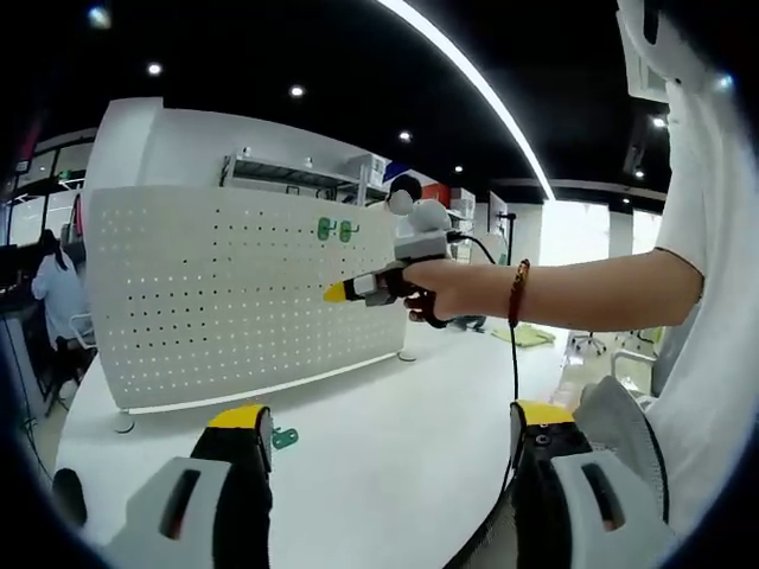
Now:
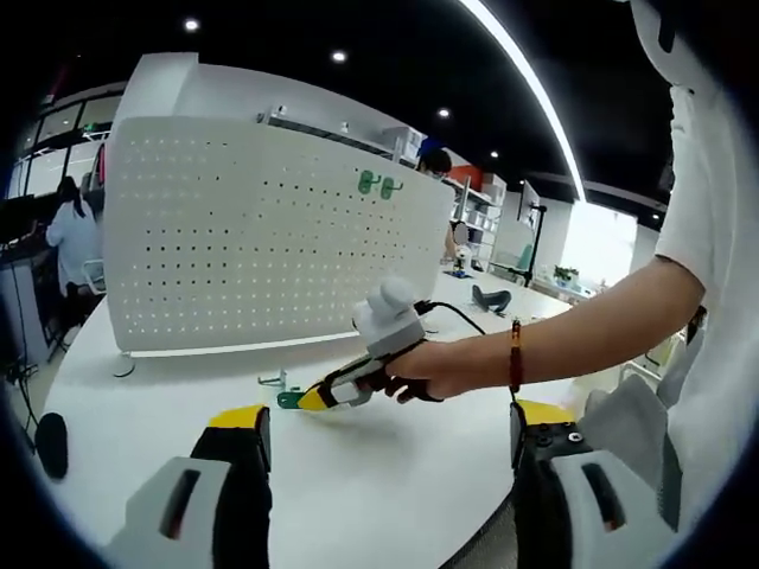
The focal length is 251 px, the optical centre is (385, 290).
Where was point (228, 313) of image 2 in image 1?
[212, 367]
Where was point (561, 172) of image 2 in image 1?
[526, 175]
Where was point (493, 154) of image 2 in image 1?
[458, 169]
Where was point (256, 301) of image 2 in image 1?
[237, 354]
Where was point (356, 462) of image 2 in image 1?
[345, 492]
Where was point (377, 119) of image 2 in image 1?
[340, 149]
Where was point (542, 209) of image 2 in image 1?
[511, 216]
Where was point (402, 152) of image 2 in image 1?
[368, 180]
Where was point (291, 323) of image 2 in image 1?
[272, 370]
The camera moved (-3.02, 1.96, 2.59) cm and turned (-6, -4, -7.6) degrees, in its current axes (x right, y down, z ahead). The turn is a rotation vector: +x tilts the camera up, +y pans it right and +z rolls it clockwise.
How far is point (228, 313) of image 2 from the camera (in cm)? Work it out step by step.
Same point in image 1: (212, 367)
Lens distortion: too large to triangulate
Depth ≈ 34.9 cm
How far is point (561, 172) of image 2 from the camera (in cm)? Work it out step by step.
Same point in image 1: (526, 175)
Lens distortion: too large to triangulate
Depth ≈ 361.7 cm
